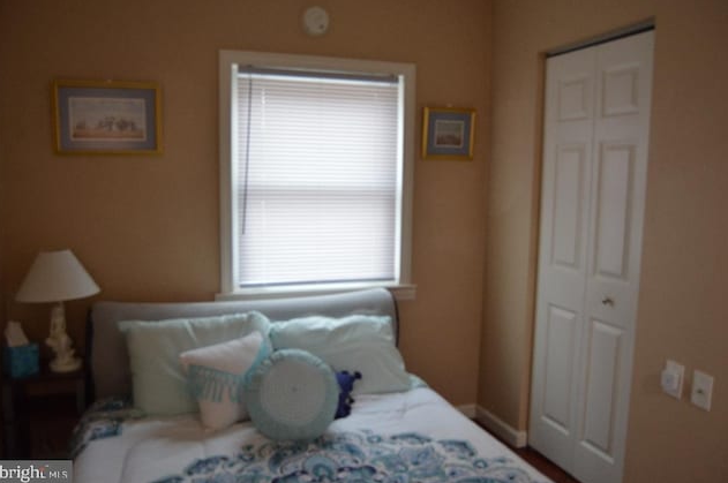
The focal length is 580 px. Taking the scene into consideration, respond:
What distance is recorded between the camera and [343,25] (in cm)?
298

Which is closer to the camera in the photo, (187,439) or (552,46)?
(187,439)

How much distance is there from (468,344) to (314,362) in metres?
1.48

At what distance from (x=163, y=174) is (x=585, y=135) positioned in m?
2.00

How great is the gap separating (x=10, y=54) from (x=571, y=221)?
2.65 metres

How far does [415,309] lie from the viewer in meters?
3.30

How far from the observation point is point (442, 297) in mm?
3347

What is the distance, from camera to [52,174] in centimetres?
261

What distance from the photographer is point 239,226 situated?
2.93 m

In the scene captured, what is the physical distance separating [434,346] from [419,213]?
0.79 meters

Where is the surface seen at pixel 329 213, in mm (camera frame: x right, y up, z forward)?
(-185, 148, 3083)

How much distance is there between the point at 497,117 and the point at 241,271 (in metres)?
1.65

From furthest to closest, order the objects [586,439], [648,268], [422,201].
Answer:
[422,201] > [586,439] > [648,268]

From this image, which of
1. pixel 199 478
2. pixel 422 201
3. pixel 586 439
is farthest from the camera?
pixel 422 201

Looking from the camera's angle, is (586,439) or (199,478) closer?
(199,478)

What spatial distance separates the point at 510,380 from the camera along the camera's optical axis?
3208mm

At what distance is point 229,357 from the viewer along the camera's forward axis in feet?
7.49

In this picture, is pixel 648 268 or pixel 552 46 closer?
pixel 648 268

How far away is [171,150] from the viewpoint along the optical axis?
9.06 feet

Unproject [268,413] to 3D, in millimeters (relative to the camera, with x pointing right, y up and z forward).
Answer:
(-349, -626, 2101)

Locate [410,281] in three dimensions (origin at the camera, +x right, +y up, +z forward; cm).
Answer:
(26, -23, 325)

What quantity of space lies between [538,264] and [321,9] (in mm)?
1718

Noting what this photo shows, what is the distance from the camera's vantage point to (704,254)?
6.79 feet
